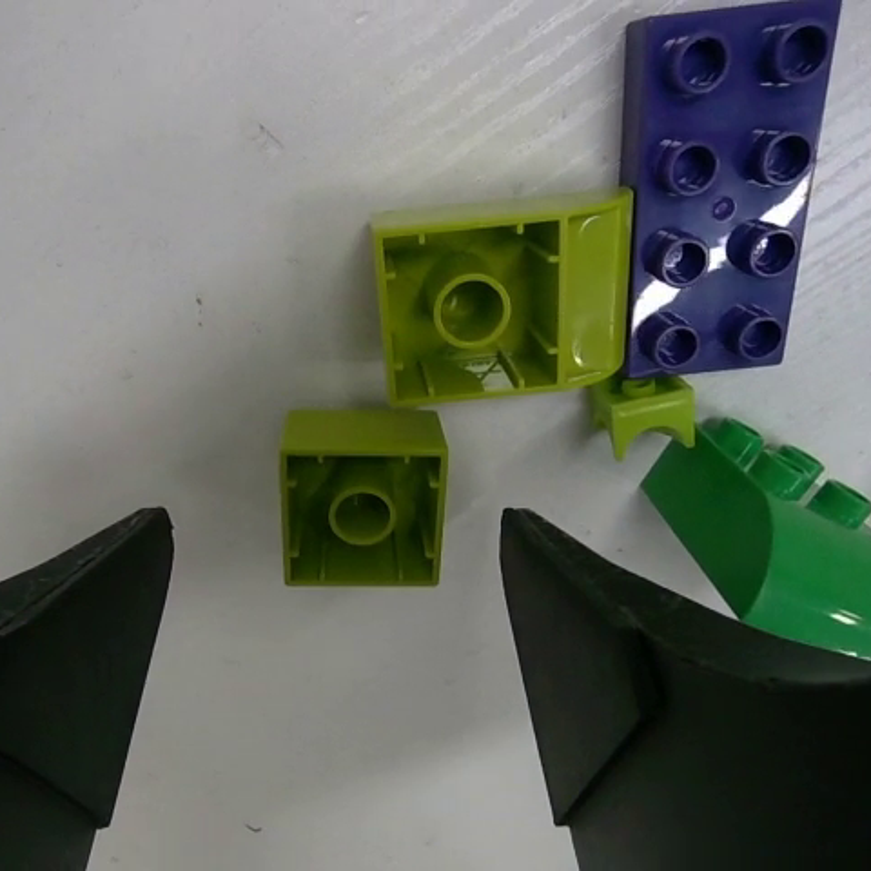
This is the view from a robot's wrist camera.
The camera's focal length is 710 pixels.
If the camera were level and pointing due north, would the purple brick at [723, 82] be toward the west or east?
East.
From the camera's view, which of the two is not the rightmost: the purple brick at [723, 82] or the lime green lego brick at [363, 472]?
The lime green lego brick.
